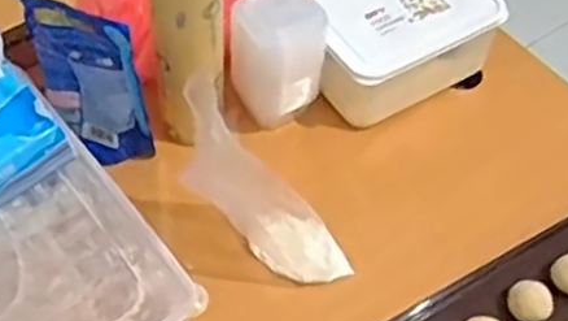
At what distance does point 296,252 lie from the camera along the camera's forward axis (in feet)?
2.586

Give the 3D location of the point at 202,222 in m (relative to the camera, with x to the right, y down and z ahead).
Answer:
(-0.078, 0.060, 0.833)

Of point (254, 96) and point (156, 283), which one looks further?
point (254, 96)

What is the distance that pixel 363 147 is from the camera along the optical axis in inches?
36.79

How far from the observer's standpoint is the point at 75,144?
30.47 inches

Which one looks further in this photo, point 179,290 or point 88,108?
point 88,108

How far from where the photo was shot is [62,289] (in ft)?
2.351

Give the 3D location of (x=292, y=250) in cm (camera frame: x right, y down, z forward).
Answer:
(0.7, 8.0, 78.8)

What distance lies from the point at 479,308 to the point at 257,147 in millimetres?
265

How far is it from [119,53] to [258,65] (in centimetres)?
15.0

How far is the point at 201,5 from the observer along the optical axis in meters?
0.745

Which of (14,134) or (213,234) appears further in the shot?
(213,234)

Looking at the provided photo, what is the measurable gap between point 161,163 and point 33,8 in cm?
20.4

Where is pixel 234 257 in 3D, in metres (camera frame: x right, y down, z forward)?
(-0.047, 0.091, 0.816)

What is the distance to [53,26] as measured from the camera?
29.48 inches

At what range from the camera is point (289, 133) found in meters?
0.895

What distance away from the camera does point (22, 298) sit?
71.2cm

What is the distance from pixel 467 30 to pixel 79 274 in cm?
44.3

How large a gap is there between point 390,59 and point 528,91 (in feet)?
0.602

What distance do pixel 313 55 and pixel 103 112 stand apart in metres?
0.212

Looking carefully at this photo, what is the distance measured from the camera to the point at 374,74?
0.838 metres
